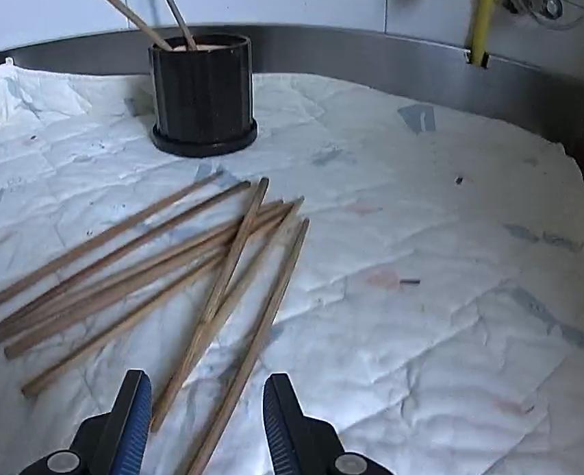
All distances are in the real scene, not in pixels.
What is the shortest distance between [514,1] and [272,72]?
0.340 m

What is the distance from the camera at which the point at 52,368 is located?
0.623ft

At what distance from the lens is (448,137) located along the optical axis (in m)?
0.466

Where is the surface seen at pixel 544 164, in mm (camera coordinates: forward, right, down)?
(432, 306, -90)

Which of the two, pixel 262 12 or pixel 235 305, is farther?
pixel 262 12

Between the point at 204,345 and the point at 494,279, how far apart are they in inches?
8.30

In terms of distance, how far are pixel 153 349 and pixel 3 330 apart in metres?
0.099

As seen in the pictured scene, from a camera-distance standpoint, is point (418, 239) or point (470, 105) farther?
point (470, 105)

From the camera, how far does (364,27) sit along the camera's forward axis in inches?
19.01

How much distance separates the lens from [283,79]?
495mm

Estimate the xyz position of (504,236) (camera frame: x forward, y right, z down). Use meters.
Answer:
(0.331, 0.186, -0.004)

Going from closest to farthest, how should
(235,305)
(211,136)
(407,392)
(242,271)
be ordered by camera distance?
(407,392)
(235,305)
(242,271)
(211,136)

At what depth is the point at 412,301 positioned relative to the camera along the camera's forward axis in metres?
0.260

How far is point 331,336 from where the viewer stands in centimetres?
23.2

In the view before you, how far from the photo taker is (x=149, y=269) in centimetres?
26.4

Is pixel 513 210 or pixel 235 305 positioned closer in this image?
pixel 235 305

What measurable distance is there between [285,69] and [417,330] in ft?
1.223

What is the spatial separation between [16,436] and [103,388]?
5.4 cm

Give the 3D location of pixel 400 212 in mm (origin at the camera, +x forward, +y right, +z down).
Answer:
(350, 93, -22)

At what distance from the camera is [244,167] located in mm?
397

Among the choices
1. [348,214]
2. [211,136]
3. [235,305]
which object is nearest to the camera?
[235,305]

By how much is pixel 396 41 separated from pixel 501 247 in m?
0.285

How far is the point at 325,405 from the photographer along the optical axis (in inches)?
7.70
